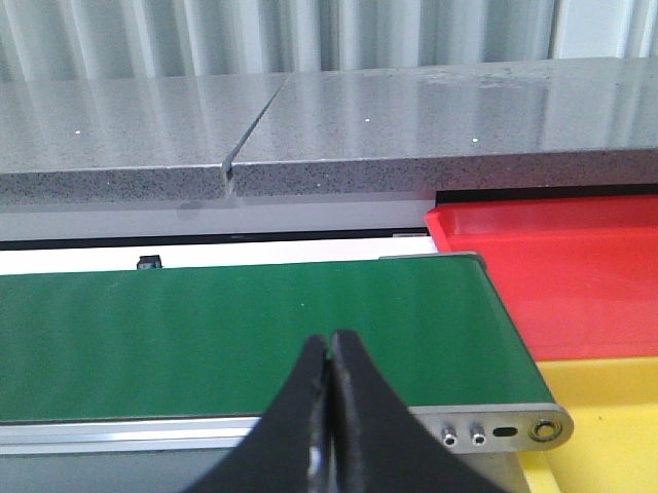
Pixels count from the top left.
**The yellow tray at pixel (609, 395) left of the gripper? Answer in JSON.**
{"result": false}

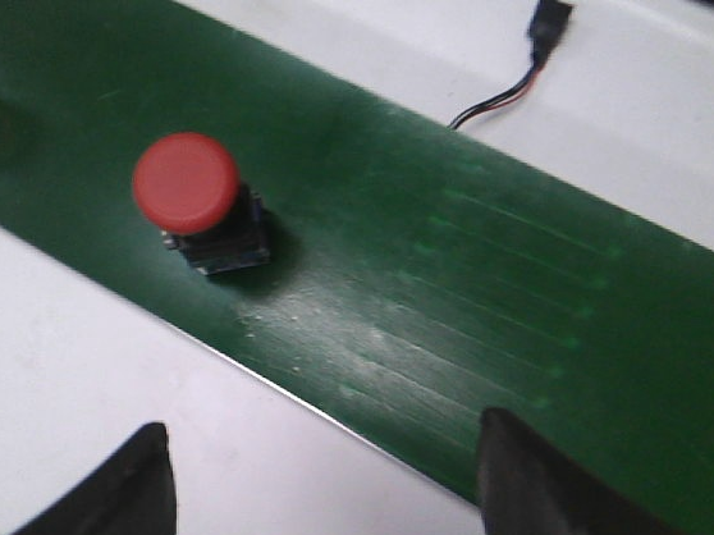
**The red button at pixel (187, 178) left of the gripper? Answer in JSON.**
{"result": true}

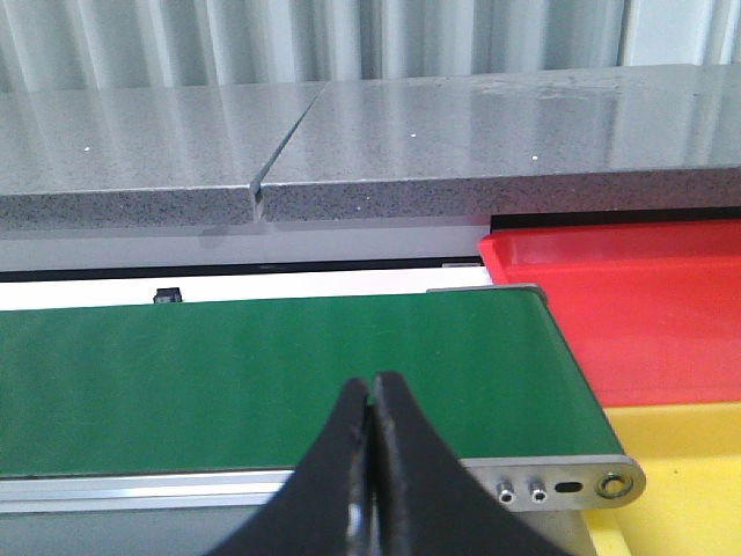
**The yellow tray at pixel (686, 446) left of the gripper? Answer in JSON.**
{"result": false}

